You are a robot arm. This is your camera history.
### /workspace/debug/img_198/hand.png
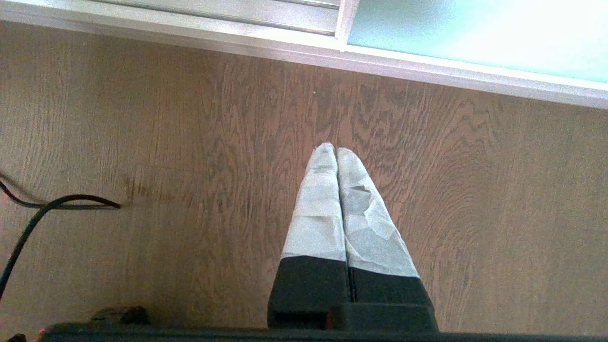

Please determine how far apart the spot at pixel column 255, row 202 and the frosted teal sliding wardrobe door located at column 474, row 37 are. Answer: About 42.5cm.
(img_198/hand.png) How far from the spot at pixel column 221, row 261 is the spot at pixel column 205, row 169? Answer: About 17.9cm.
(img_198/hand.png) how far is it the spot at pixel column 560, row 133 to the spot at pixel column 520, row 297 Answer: About 32.0cm.
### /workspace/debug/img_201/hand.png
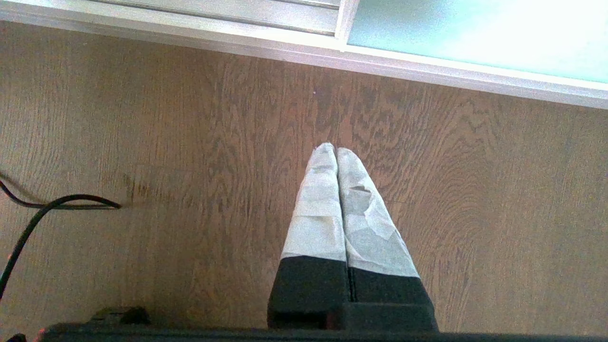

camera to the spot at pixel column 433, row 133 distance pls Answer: About 56.0cm.
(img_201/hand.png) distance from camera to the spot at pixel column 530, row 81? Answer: About 47.1cm.
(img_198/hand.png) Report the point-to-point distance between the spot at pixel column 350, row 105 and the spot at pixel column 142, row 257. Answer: About 48.8cm.
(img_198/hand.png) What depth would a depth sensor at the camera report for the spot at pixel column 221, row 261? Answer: About 57.8cm.
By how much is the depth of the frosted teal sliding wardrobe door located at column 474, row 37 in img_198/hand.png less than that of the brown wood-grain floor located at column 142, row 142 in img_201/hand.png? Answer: 19.0cm.
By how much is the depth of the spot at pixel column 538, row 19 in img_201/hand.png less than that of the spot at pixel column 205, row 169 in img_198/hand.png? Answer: 25.2cm.
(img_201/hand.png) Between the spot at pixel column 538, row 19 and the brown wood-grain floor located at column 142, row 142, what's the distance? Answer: About 61.1cm.
